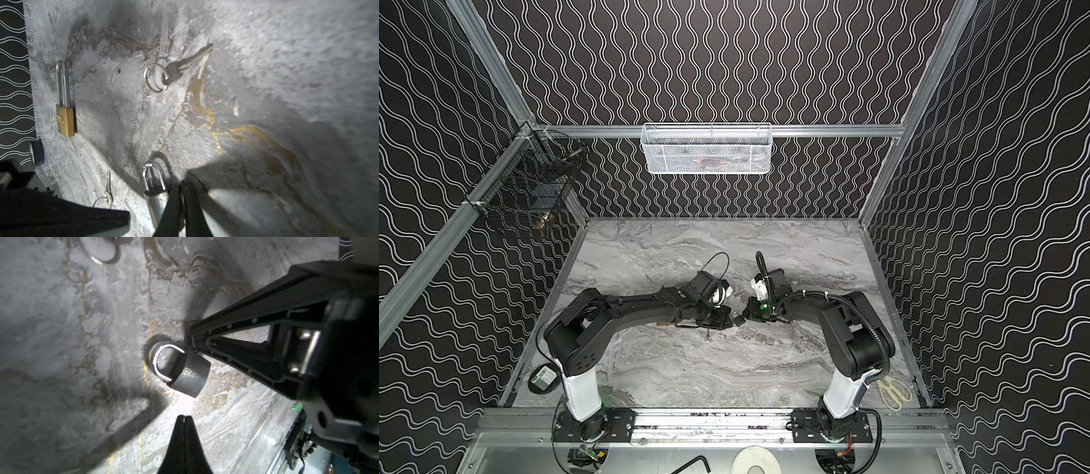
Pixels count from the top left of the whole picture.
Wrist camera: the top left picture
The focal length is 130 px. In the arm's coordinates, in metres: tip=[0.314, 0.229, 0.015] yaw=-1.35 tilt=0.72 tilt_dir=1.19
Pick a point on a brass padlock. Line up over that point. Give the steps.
Brass padlock: pixel (65, 121)
Going straight down, the gripper lands at: (186, 186)
Error right in the image ≈ -0.223 m
Error up in the image ≈ 0.032 m
Image right, in the arm's axes = (cos(yaw), sin(yaw)) = (cos(-1.35), sin(-1.35)) = (0.219, -0.976)
Image up, in the arm's axes = (-sin(yaw), cos(yaw)) = (0.976, 0.219)
Move = error right × image right + error up × image up = -0.223 × (0.219, -0.976) + 0.032 × (0.976, 0.219) = (-0.018, 0.225) m
New position = tip + move = (0.314, 0.229) + (-0.018, 0.225) = (0.296, 0.454) m
Distance to move = √((-0.018)² + 0.225²) = 0.226 m
Already lined up (within 0.02 m)? 0.226 ≥ 0.02, so no
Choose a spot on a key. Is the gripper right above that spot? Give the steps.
Key: pixel (184, 61)
Going straight down, the gripper lands at: (186, 186)
Error right in the image ≈ 0.002 m
Error up in the image ≈ 0.085 m
Image right, in the arm's axes = (cos(yaw), sin(yaw)) = (cos(-1.35), sin(-1.35)) = (0.219, -0.976)
Image up, in the arm's axes = (-sin(yaw), cos(yaw)) = (0.976, 0.219)
Move = error right × image right + error up × image up = 0.002 × (0.219, -0.976) + 0.085 × (0.976, 0.219) = (0.083, 0.017) m
New position = tip + move = (0.314, 0.229) + (0.083, 0.017) = (0.397, 0.246) m
Distance to move = √(0.083² + 0.017²) = 0.085 m
Lined up (within 0.02 m)? 0.085 ≥ 0.02, so no
